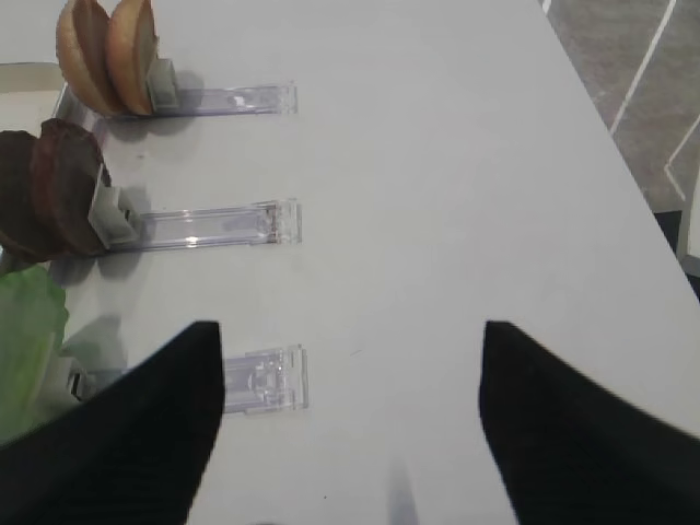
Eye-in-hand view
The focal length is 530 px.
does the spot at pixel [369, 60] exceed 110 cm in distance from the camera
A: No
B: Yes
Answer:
A
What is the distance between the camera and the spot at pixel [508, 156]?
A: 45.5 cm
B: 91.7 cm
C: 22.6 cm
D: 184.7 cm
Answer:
A
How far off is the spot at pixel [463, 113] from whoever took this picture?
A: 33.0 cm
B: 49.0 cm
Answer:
B
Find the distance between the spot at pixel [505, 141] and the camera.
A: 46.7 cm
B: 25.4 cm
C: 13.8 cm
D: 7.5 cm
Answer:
A
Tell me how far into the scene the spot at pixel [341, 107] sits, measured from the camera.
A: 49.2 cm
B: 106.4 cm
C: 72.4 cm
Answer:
A
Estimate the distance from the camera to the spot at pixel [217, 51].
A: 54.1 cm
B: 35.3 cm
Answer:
A
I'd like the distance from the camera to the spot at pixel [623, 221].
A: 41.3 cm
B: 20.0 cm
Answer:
A
